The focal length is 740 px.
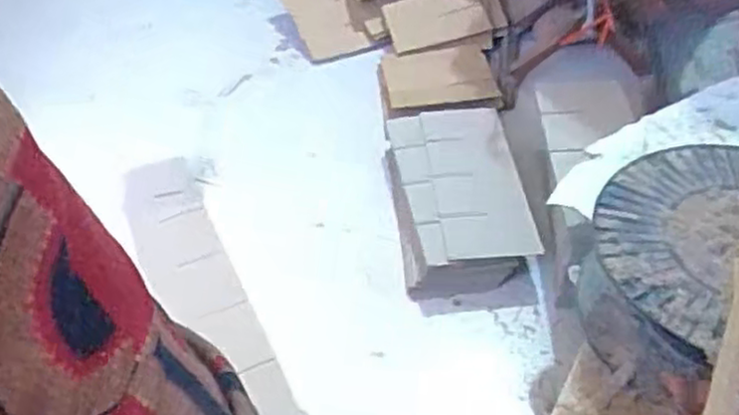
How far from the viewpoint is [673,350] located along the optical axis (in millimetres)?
683

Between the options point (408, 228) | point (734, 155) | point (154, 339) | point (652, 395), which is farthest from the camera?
point (408, 228)

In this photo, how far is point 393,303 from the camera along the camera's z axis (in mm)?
1079

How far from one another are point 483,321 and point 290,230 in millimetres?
370

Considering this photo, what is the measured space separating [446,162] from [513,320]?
0.946ft

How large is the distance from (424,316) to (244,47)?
896mm

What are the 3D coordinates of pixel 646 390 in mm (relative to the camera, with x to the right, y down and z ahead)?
(243, 160, 660)

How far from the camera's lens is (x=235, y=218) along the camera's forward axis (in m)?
1.276

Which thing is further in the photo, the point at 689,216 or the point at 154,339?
the point at 689,216

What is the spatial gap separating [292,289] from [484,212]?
32.8cm

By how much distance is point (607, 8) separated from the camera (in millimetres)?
1246

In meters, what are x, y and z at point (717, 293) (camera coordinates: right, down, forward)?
(0.282, 0.069, 0.613)

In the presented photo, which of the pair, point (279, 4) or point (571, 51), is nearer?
point (571, 51)

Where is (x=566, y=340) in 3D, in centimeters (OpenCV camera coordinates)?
(25.4, 17.2, 96.9)

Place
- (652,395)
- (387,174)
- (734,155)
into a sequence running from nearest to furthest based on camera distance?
1. (652,395)
2. (734,155)
3. (387,174)

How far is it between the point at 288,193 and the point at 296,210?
0.210 feet

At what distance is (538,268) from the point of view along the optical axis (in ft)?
3.425

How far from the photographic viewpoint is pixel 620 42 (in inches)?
51.39

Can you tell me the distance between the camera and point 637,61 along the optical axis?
133.4cm

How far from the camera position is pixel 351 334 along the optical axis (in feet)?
3.510

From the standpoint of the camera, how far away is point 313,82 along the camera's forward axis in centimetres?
153.3

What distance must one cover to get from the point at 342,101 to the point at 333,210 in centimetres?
32.6

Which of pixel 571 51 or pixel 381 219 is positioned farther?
pixel 571 51
